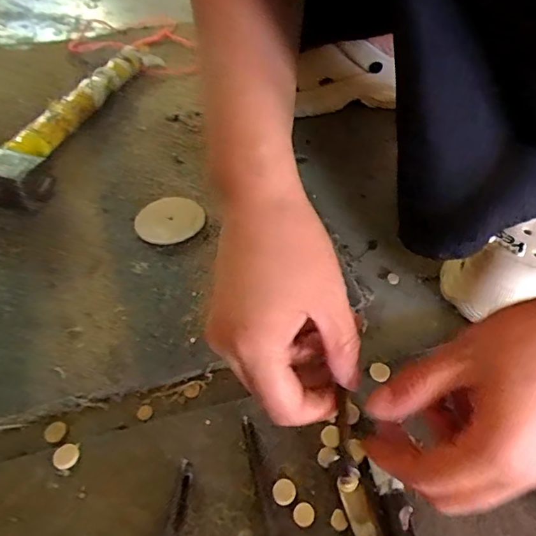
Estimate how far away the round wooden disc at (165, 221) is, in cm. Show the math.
Edge pixels: (133, 221), (206, 221)
Actual span ≈ 6.5 cm
Span in pixels = 206 - 133 = 73 px
Focal length ≈ 490 px
Distance = focal length × actual span / span in pixels = 490 × 6.5 / 73 = 43.6 cm
